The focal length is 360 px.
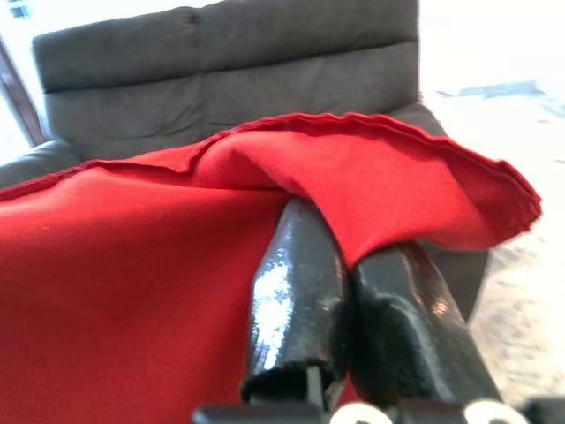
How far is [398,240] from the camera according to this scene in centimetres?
6.1

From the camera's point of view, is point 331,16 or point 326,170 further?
point 331,16

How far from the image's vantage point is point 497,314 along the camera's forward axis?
3.305 feet

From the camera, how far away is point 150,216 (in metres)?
0.085

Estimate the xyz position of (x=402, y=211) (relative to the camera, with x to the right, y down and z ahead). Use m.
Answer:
(0.021, 0.001, 0.065)

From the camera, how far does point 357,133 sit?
78mm

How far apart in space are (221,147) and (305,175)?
2.6cm

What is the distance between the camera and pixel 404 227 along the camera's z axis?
0.062m

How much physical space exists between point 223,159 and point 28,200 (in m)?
0.053

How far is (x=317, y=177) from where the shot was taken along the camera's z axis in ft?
0.233

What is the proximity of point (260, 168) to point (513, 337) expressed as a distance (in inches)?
44.25

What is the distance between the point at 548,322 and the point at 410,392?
1182 millimetres

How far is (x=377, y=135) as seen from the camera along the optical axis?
7.6 cm

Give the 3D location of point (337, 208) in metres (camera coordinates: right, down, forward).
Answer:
(0.010, 0.000, 0.066)

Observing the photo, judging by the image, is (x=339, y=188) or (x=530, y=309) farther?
(x=530, y=309)

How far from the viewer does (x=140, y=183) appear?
0.290 ft

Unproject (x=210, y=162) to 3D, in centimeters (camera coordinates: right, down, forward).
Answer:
(-1.8, -1.1, 8.9)

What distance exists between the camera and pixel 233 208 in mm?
87

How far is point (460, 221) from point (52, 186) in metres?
0.099

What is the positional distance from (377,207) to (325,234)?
0.037 ft

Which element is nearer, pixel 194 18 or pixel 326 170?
pixel 326 170
